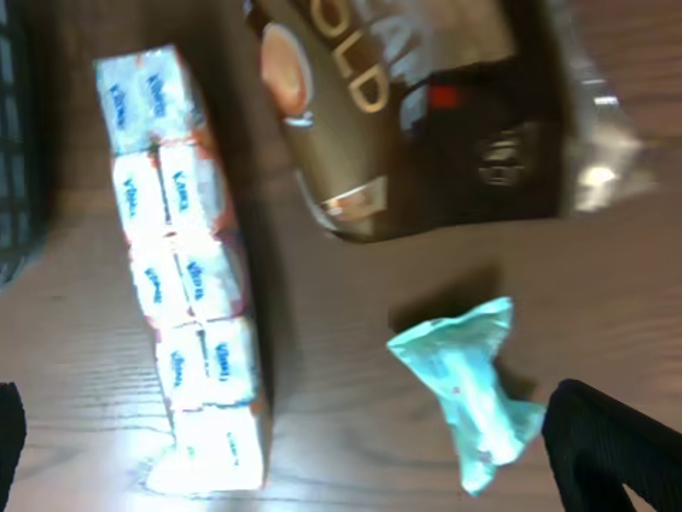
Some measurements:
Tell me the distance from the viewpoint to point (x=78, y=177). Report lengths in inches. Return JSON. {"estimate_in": 12.7}
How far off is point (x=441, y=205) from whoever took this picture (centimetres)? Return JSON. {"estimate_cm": 18.3}
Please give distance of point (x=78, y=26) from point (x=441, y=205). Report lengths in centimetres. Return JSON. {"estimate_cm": 29.9}
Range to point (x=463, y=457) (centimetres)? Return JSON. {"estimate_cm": 34.1}
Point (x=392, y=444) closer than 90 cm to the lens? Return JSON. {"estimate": true}
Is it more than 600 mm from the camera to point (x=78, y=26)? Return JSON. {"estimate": false}
